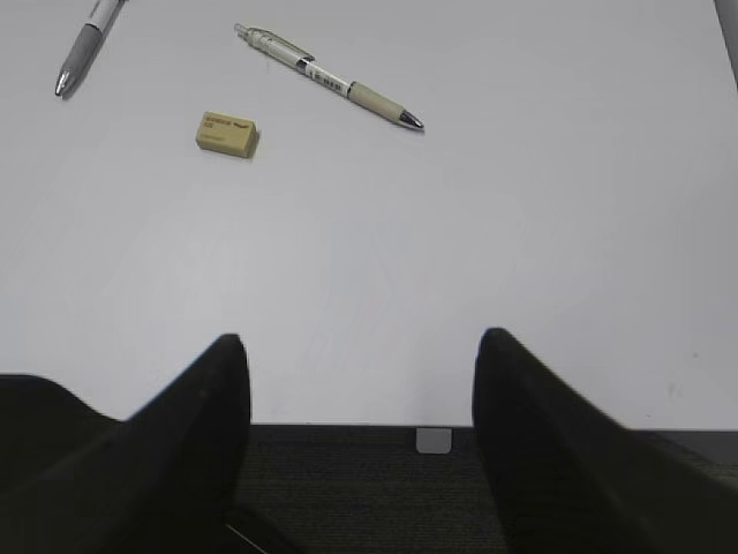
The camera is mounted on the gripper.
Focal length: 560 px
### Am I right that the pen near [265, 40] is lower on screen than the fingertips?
Nope.

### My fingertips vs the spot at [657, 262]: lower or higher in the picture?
In the picture, the fingertips appear lower than the spot at [657, 262].

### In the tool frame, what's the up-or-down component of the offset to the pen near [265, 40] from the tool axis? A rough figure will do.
That's 5 cm up, gripper frame.

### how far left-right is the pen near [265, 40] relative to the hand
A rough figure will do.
6 cm left to line up with the pen near [265, 40].

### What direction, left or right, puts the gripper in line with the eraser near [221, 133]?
From what I can see, left.

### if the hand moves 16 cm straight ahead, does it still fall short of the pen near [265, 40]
Yep

